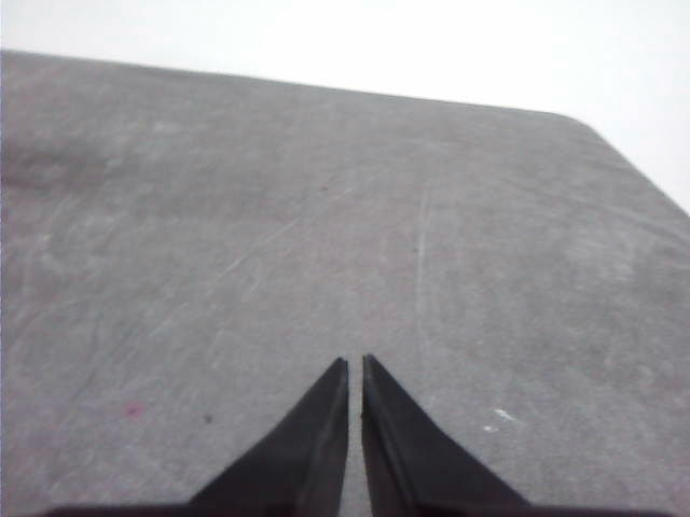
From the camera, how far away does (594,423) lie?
0.270 meters

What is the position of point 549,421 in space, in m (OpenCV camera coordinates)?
(0.106, 0.090, 0.267)

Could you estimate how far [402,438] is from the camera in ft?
0.276

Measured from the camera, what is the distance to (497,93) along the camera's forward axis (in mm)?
698

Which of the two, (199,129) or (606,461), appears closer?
(606,461)

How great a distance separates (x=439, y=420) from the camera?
258 mm

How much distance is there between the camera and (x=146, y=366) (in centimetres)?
26.1

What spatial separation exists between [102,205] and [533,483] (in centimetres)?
34.8

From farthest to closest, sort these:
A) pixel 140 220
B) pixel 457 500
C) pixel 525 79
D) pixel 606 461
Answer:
pixel 525 79, pixel 140 220, pixel 606 461, pixel 457 500

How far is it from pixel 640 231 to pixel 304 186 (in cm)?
31.8

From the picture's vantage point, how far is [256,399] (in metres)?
0.254

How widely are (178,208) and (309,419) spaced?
1.087ft

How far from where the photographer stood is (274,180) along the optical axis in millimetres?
448

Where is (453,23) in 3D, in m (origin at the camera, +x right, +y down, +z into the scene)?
(0.130, -0.307, 0.642)

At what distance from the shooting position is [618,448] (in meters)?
0.259

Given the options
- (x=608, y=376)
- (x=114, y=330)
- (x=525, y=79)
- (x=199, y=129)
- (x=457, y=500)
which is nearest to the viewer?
(x=457, y=500)

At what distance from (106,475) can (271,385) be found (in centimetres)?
8.4

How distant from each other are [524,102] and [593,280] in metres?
0.406

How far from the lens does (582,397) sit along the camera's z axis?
0.932ft

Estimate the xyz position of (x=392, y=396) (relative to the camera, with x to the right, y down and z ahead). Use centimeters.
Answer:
(0.8, 2.9, 10.2)

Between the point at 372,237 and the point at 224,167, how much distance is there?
0.164 metres

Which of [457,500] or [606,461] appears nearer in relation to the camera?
[457,500]

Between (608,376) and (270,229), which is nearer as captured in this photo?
(608,376)
